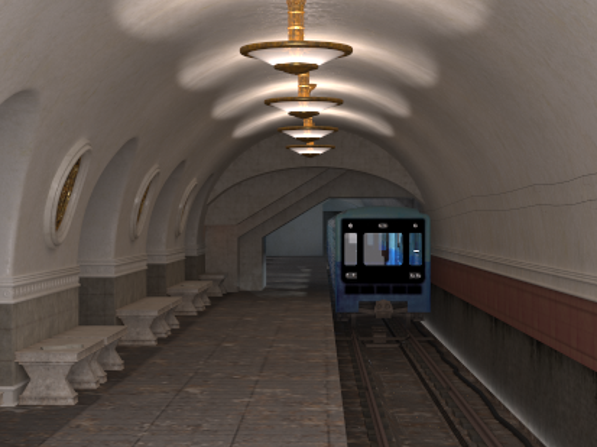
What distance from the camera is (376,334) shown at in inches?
1208

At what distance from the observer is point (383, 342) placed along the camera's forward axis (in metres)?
30.7

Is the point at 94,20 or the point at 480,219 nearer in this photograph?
the point at 94,20

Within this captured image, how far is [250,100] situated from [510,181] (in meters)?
6.43

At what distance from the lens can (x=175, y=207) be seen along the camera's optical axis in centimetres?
2465

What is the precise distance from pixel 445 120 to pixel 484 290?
140 inches

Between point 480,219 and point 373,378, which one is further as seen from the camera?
point 373,378

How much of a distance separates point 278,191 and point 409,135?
817cm

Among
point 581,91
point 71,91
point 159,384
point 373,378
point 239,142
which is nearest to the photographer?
point 581,91

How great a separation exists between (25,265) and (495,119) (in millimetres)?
5819

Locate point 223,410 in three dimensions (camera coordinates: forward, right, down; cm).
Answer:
(1189, -70, 173)

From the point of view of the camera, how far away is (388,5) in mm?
12709

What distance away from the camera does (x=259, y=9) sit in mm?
13379

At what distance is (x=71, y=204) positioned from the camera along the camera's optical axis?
46.6 feet

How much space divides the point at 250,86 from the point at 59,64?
9.07 meters

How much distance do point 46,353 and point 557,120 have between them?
17.4ft

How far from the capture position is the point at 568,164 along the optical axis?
12.6 meters

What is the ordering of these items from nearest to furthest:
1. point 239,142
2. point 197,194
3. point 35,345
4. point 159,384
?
point 35,345, point 159,384, point 239,142, point 197,194

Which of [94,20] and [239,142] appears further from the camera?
[239,142]

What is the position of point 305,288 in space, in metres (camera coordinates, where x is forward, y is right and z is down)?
(34.05, 0.19, 1.73)

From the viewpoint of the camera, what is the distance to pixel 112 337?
14.2 meters

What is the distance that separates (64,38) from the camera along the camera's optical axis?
33.9 feet

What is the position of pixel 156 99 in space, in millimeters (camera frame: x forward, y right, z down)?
(15845, -1757, -1540)
